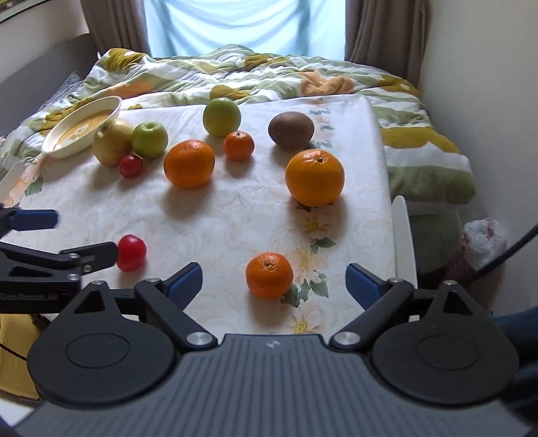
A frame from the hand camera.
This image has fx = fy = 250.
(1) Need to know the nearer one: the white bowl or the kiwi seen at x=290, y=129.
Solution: The kiwi.
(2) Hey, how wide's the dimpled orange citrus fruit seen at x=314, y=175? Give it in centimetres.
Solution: 5.5 centimetres.
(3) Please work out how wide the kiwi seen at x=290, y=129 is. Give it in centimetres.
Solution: 5.4 centimetres.
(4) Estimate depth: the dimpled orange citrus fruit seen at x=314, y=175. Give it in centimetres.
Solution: 21.7 centimetres.
